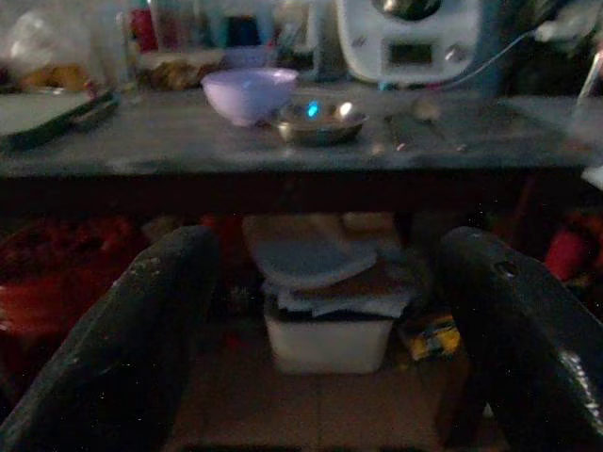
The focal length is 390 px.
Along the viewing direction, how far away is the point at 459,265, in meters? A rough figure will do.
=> Estimated at 0.09 m.
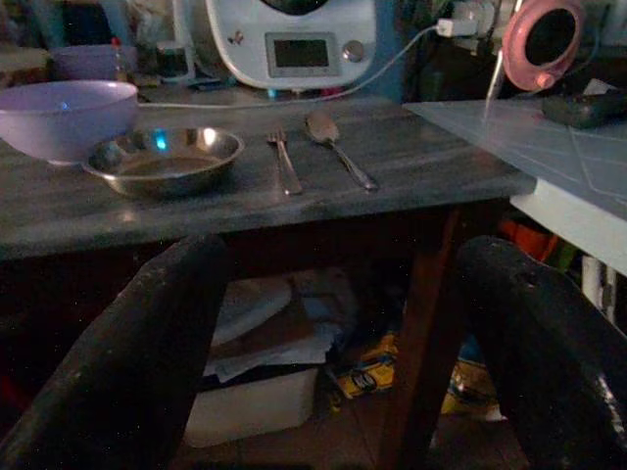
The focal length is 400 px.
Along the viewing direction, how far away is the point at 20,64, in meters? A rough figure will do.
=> Estimated at 0.56 m.
